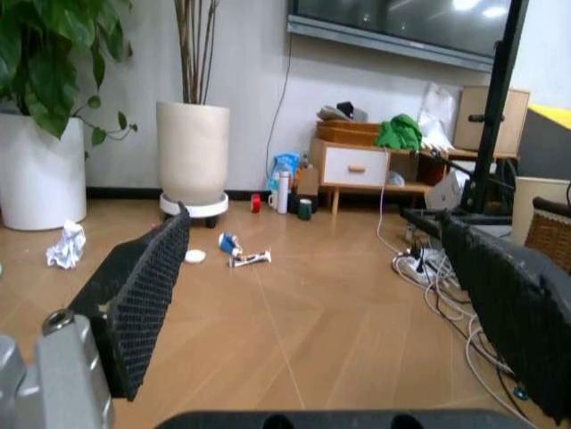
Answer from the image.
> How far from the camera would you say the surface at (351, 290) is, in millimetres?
1157 millimetres
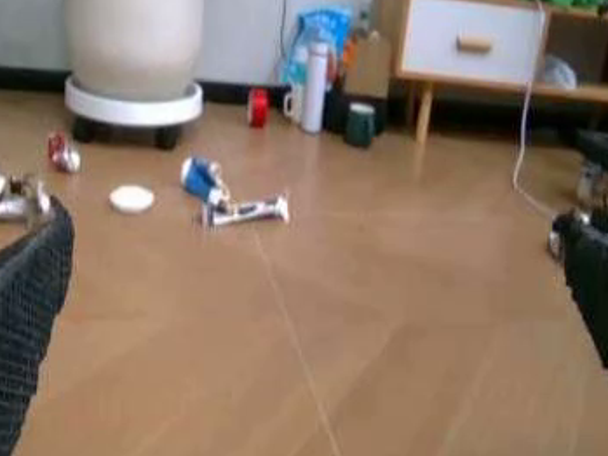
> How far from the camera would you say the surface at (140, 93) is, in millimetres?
1433 millimetres
